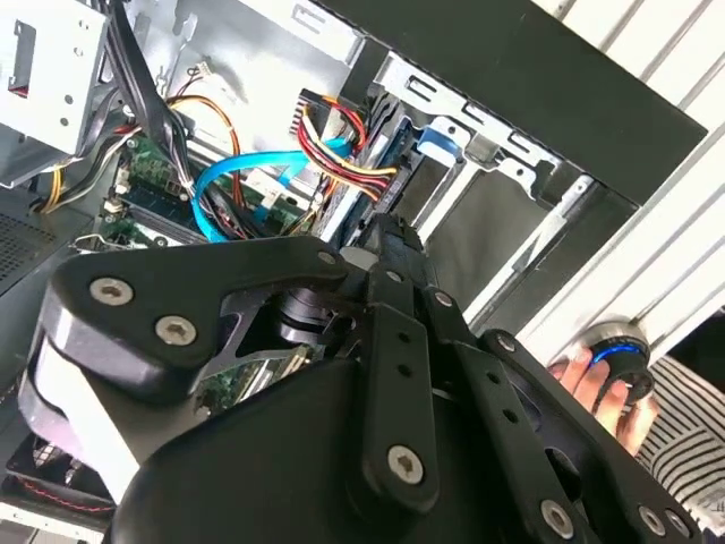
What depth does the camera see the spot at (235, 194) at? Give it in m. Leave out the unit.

0.315

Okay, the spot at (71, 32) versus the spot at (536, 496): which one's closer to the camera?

spot at (536, 496)

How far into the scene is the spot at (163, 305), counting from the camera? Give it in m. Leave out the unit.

0.074

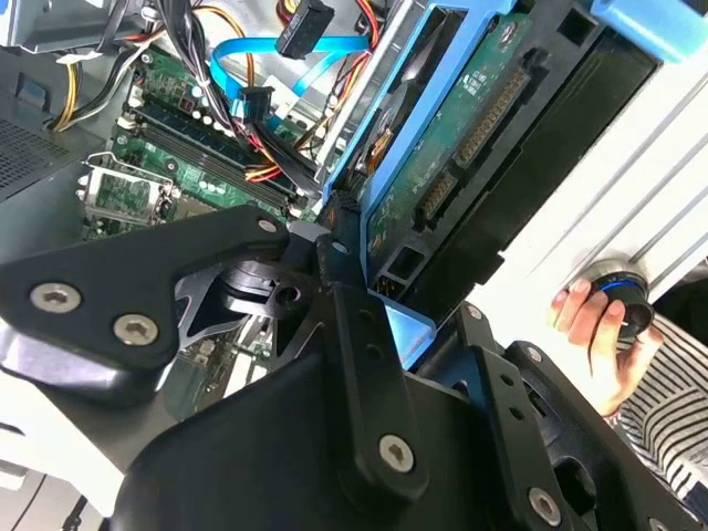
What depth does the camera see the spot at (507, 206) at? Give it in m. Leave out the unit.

0.111

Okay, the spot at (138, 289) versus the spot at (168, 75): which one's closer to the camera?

spot at (138, 289)

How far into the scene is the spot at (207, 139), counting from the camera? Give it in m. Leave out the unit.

0.347

